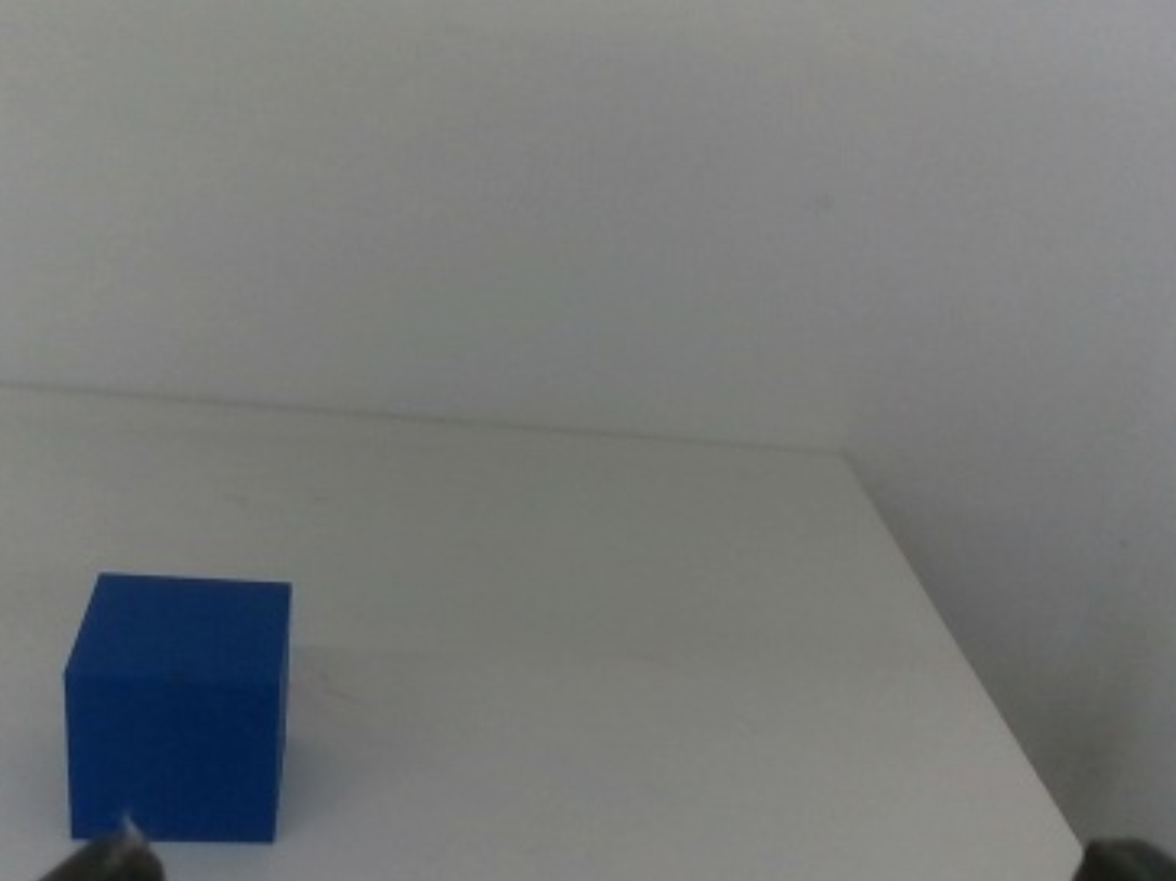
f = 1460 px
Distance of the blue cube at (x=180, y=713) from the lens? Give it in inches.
14.3
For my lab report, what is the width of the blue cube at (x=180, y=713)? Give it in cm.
5.3
